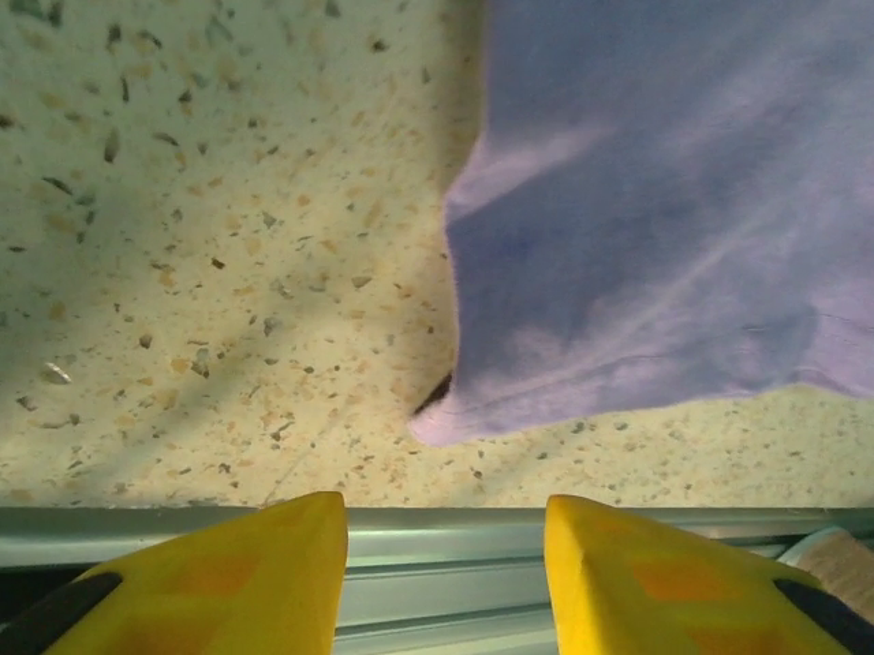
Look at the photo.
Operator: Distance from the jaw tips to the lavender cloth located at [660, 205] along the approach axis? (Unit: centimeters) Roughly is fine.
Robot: About 5 cm.
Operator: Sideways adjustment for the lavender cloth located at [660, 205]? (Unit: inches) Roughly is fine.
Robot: Should be 2 in to the right.
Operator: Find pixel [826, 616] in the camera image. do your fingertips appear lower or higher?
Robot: In the camera image, the fingertips appear higher than pixel [826, 616].
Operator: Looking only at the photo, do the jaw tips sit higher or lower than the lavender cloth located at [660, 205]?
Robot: The jaw tips are lower in the photo.
